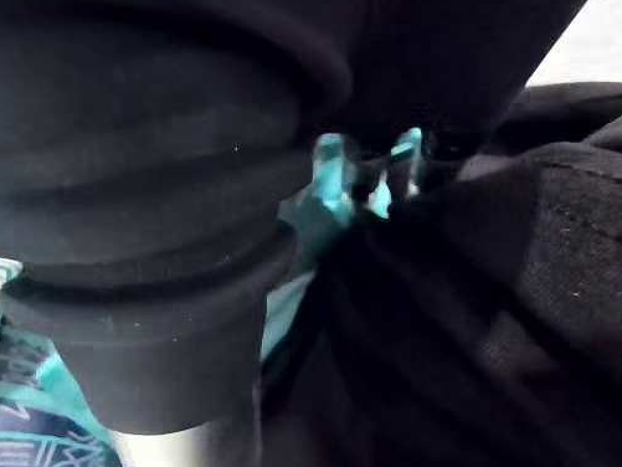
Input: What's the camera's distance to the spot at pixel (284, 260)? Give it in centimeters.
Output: 6.6 cm.
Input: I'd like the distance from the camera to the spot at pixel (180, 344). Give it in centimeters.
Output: 6.0 cm.
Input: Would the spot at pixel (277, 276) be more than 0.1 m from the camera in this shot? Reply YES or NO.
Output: NO.
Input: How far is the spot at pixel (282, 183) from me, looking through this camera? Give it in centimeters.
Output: 6.1 cm.
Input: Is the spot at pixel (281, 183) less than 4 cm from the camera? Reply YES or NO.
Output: NO.
